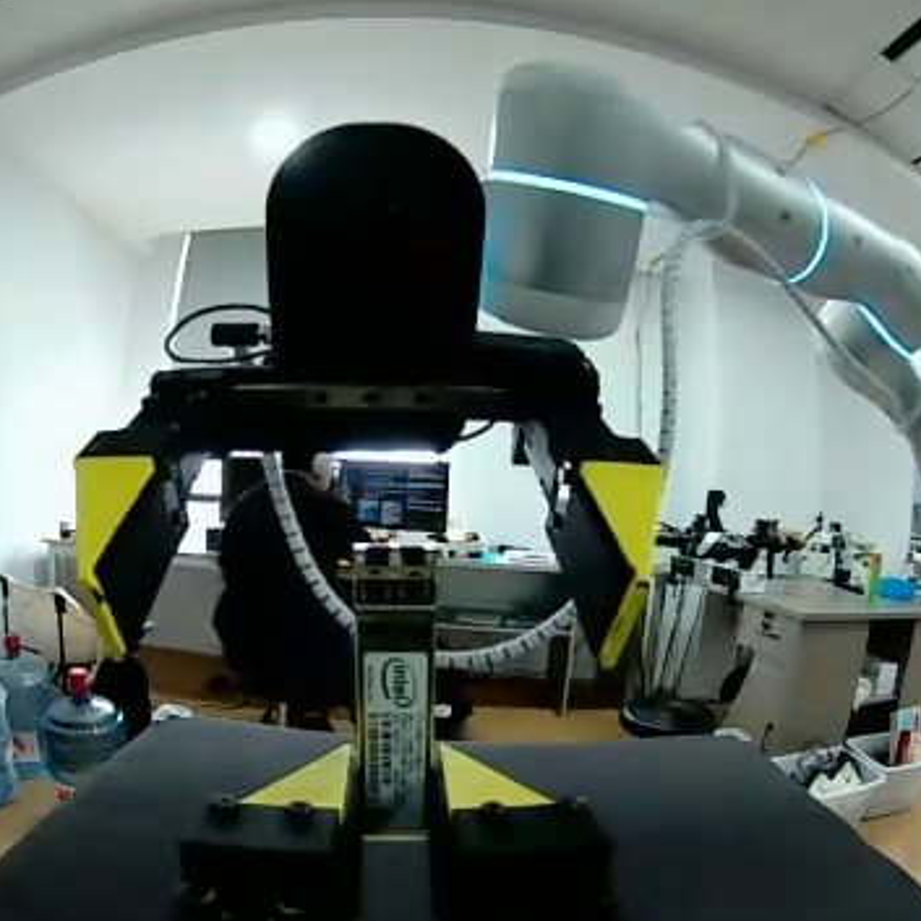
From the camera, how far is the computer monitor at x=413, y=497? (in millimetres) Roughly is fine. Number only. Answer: 2686
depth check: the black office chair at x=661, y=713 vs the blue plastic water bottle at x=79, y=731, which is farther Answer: black office chair
